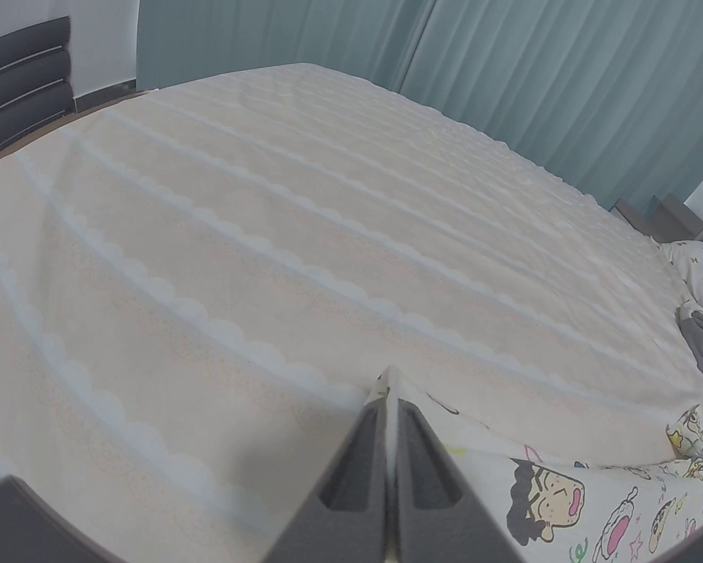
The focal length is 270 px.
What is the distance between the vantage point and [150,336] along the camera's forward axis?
15.1 cm

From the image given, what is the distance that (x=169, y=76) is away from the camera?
123.9cm

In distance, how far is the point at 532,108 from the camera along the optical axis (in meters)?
0.88

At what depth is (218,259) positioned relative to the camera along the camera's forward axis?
0.20m

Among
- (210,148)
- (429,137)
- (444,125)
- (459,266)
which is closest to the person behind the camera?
(459,266)

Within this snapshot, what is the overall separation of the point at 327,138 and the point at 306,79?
16.80 inches

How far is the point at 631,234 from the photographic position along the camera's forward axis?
0.69 meters

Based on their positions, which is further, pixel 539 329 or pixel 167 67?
pixel 167 67

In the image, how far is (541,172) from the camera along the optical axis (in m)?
0.73

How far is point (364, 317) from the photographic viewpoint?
202 mm

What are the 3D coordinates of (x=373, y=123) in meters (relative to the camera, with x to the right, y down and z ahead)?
(0.038, -0.326, 0.512)

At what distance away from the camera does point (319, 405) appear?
0.504ft

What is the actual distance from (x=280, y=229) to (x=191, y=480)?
19.3cm

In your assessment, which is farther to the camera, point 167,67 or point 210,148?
point 167,67

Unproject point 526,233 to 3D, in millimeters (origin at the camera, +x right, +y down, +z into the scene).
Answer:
(272, -73, 372)

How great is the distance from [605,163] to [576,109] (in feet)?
1.06

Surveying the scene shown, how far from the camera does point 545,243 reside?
1.219ft

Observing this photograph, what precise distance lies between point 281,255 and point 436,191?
0.26 m

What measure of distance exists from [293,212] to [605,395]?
36.7cm

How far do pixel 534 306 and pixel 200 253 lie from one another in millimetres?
326

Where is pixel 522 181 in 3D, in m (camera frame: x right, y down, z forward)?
(0.404, -0.236, 0.548)

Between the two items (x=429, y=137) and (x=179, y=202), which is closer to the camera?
(x=179, y=202)

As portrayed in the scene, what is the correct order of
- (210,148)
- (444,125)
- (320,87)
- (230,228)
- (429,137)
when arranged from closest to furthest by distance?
(230,228) < (210,148) < (429,137) < (320,87) < (444,125)
